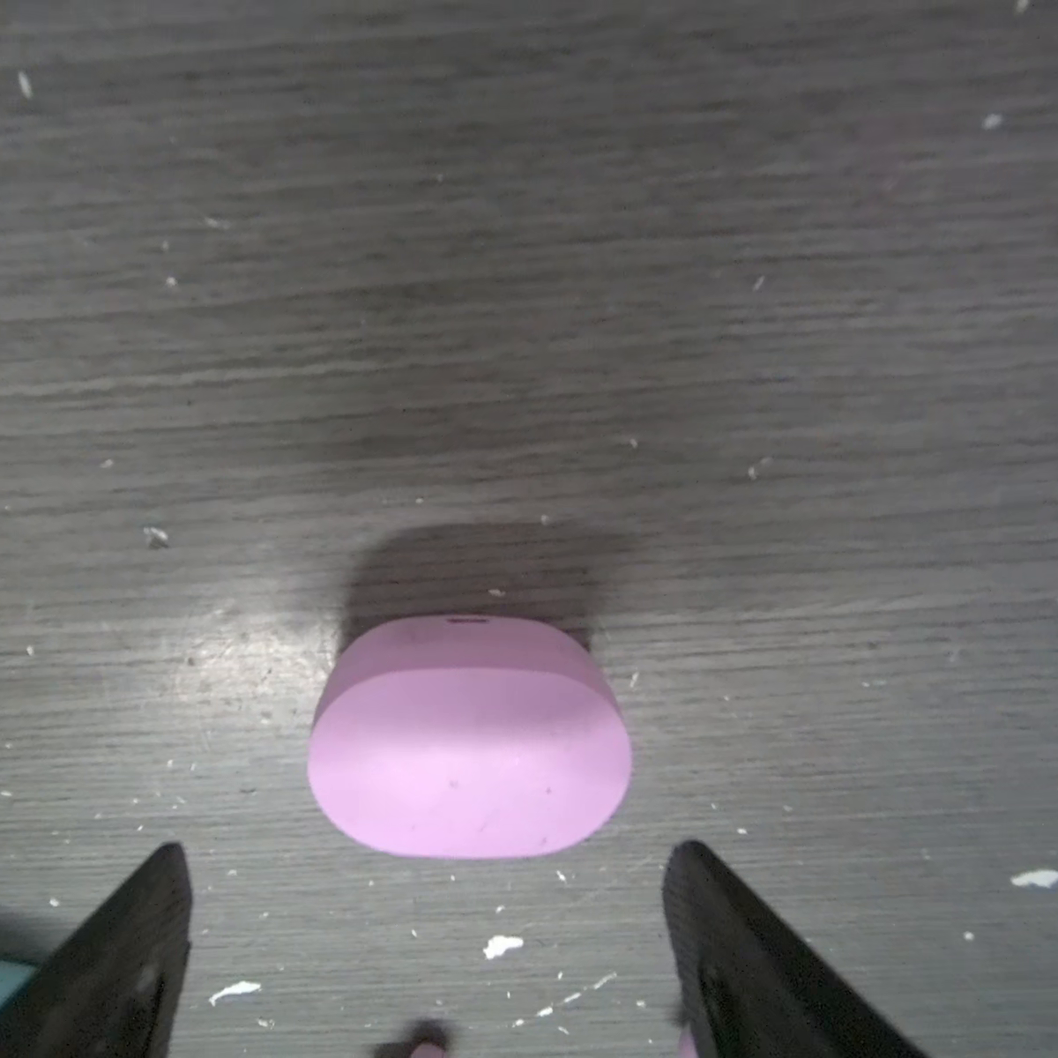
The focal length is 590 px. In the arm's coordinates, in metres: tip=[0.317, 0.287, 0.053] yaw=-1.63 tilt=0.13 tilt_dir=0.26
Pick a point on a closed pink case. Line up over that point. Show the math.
Closed pink case: pixel (469, 742)
Going straight down, the gripper lands at: (448, 809)
Error right in the picture ≈ 0.003 m
Error up in the picture ≈ 0.012 m
Picture right, in the arm's axes = (cos(yaw), sin(yaw)) = (cos(-1.63), sin(-1.63)) = (-0.059, -0.998)
Picture up, in the arm's axes = (-sin(yaw), cos(yaw)) = (0.998, -0.059)
Move = error right · picture right + error up · picture up = 0.003 · (-0.059, -0.998) + 0.012 · (0.998, -0.059) = (0.012, -0.004) m
Goal = tip + move = (0.317, 0.287) + (0.012, -0.004) = (0.329, 0.283) m
Distance to move = √(0.012² + (-0.004)²) = 0.013 m
Lined up before moving (within 0.02 m)? 0.013 < 0.02, so yes
